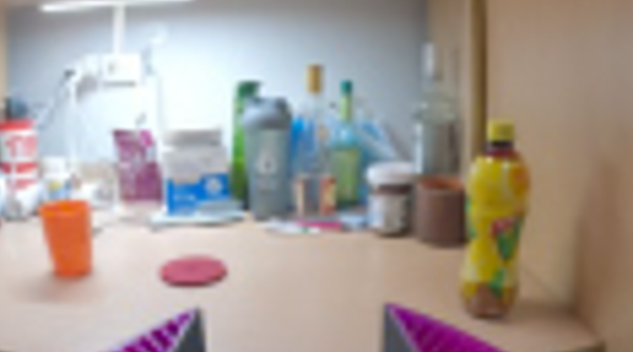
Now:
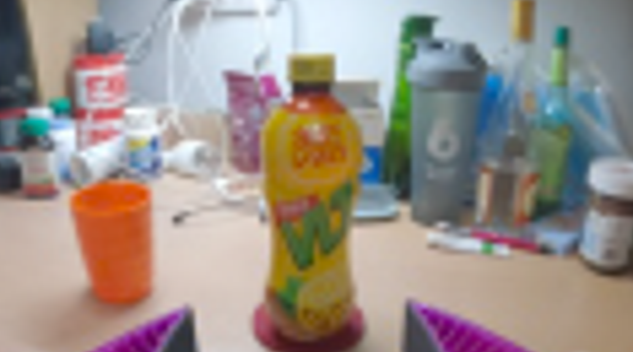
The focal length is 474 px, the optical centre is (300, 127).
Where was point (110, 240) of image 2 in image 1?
[71, 232]
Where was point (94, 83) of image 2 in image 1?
[14, 143]
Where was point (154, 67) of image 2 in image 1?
[57, 130]
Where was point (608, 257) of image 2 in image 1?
[388, 224]
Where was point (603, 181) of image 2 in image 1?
[378, 177]
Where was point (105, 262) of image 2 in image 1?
[67, 247]
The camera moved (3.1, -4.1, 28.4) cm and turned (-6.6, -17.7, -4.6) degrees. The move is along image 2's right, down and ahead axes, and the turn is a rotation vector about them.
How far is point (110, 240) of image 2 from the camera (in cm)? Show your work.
Same point in image 1: (71, 232)
Lens distortion: too large to triangulate
Depth ≈ 35.7 cm
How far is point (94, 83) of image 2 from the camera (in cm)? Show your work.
Same point in image 1: (14, 143)
Lens distortion: too large to triangulate
Depth ≈ 75.4 cm
